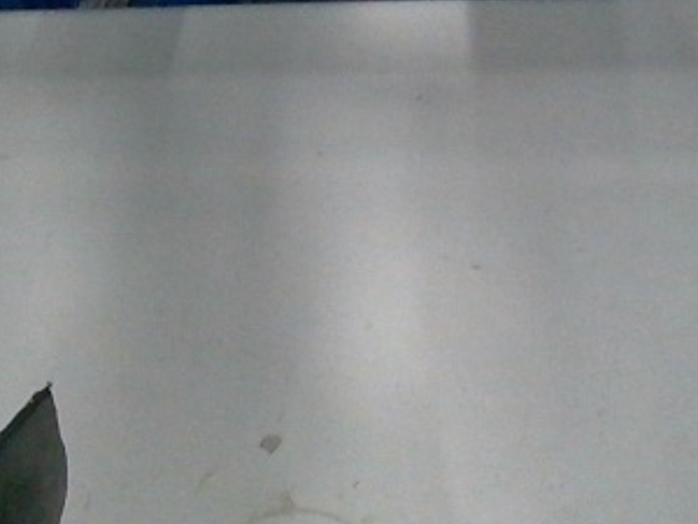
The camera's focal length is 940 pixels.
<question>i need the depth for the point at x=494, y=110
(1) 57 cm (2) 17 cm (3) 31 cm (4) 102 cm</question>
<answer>(3) 31 cm</answer>
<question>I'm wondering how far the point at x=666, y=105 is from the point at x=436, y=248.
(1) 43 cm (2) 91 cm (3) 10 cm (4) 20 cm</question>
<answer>(3) 10 cm</answer>
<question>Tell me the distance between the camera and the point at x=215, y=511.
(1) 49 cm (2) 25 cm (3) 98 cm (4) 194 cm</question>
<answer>(2) 25 cm</answer>
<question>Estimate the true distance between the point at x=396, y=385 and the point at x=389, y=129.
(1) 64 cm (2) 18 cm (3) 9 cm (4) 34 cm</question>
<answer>(3) 9 cm</answer>
